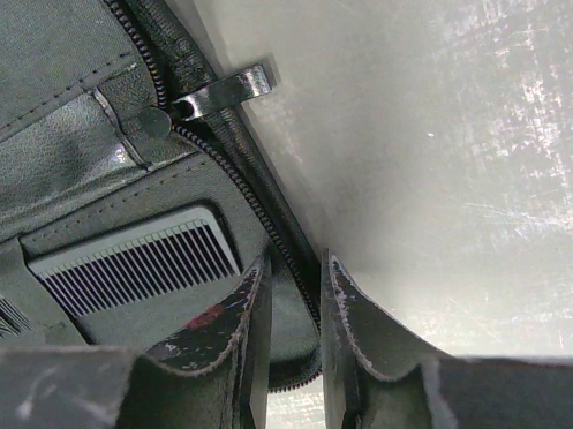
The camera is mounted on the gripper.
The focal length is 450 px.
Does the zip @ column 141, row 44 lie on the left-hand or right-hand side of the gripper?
Left.
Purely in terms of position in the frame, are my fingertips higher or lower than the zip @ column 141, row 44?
Lower.
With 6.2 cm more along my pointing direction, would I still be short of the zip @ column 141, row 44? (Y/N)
N.
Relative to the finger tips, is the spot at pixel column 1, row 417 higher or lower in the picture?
Lower.
